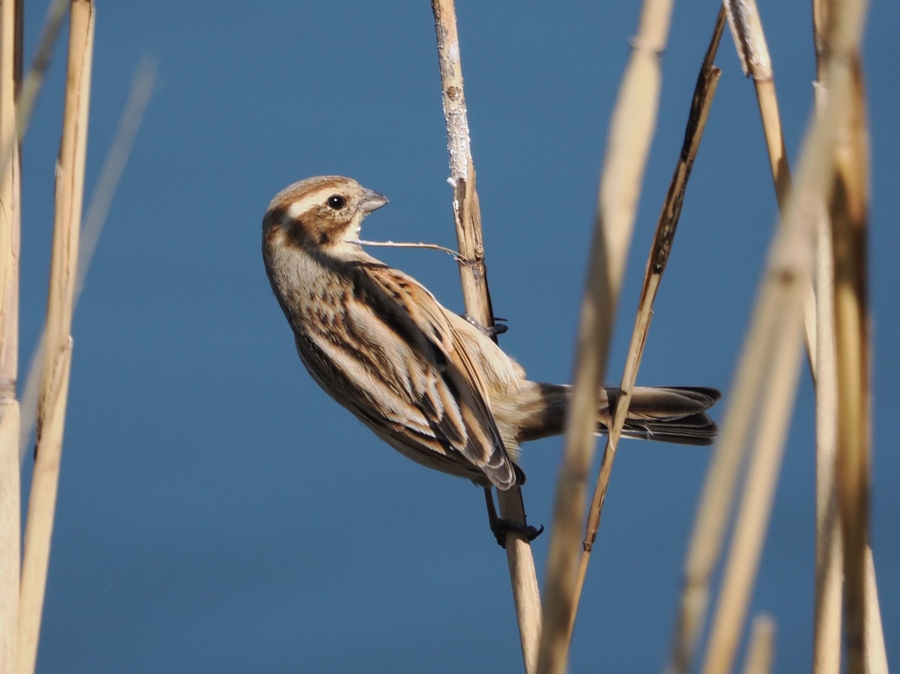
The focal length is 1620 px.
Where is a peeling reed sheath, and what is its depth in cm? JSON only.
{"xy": [650, 287], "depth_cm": 38.2}
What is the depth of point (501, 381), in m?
0.52
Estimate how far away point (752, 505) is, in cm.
28.1
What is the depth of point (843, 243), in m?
0.28
